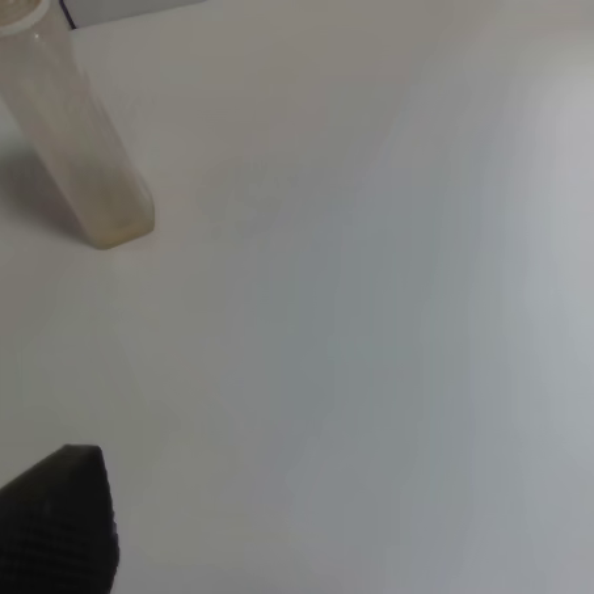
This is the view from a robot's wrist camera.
For the TCP to aim directly at the bottle, the required in-plane correction is 0.19m left and 0.03m up.
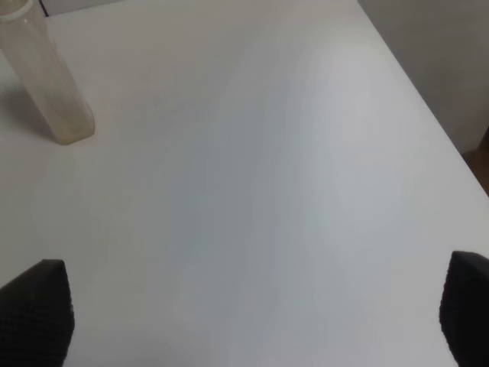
For the TCP to aim directly at the bottle, the required in-plane correction is 0.19m left and 0.03m up.
